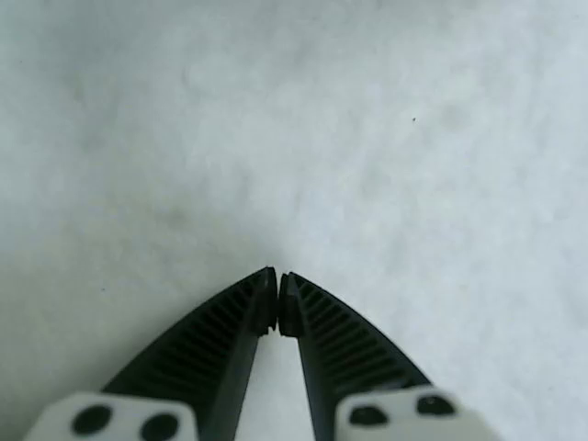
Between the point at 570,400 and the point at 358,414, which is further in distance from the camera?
the point at 570,400

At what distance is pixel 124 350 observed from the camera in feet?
0.427

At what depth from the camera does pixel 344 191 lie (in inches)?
5.47

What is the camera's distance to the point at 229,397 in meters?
0.088

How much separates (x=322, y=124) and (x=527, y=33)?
0.082 metres

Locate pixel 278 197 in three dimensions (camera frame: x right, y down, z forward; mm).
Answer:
(-8, -8, 138)

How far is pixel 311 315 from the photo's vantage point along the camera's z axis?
0.350 feet

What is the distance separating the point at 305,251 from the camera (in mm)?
137

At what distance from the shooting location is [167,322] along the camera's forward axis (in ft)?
0.432

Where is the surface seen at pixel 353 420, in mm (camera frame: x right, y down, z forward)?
(9, 35, 73)

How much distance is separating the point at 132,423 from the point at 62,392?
0.251 feet

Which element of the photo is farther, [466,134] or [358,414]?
[466,134]

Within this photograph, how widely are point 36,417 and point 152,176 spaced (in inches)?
3.22

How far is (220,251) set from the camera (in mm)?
135

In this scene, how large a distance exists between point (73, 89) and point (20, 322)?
0.248ft

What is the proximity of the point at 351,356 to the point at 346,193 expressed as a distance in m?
0.061

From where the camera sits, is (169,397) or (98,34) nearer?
(169,397)

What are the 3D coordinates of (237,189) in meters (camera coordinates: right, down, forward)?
(-0.021, -0.010, 0.137)

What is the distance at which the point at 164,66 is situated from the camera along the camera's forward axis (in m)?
0.138

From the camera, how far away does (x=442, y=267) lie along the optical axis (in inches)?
5.50

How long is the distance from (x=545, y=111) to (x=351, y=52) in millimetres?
71
